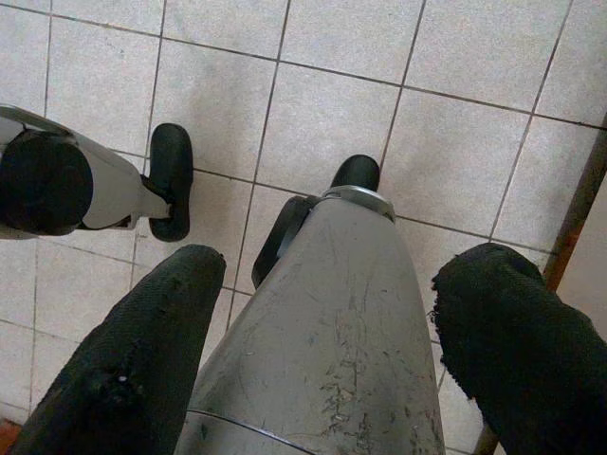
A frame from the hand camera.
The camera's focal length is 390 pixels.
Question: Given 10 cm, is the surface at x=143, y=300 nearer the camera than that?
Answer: yes

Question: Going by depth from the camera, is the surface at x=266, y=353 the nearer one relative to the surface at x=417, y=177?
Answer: yes

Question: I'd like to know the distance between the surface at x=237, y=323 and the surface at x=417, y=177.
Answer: 49.7 cm

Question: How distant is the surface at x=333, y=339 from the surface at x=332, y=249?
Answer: 5.2 cm

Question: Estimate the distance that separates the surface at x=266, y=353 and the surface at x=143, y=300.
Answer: 5.0 cm

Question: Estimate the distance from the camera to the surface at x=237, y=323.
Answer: 12.7 cm

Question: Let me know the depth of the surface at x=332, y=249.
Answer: 16.2 cm

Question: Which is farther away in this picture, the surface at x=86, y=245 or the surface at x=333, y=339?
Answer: the surface at x=86, y=245

